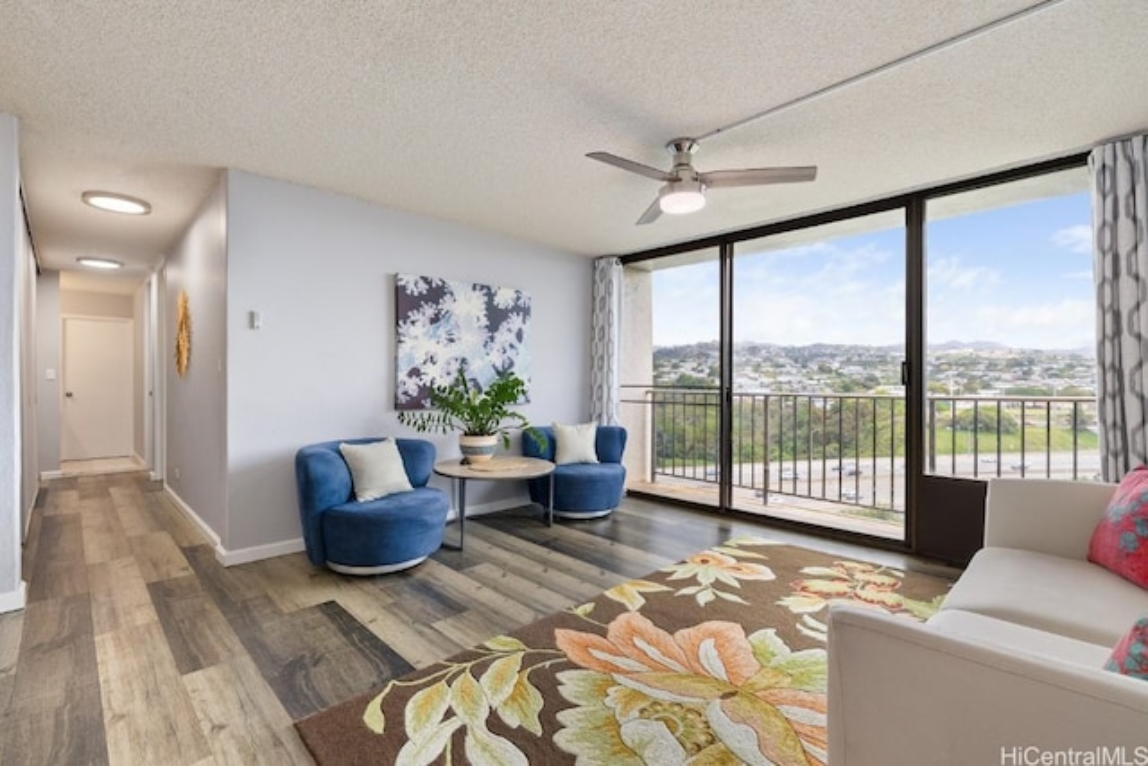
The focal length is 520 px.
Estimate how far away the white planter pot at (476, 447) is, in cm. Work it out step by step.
Opposite edges: (459, 443), (498, 443)
Actual size ≈ 28.6 cm
Apparent size = 498 − 459 = 39 px
Distance = focal length × actual size ÷ apparent size = 520 × 28.6 ÷ 39 = 381.3 cm
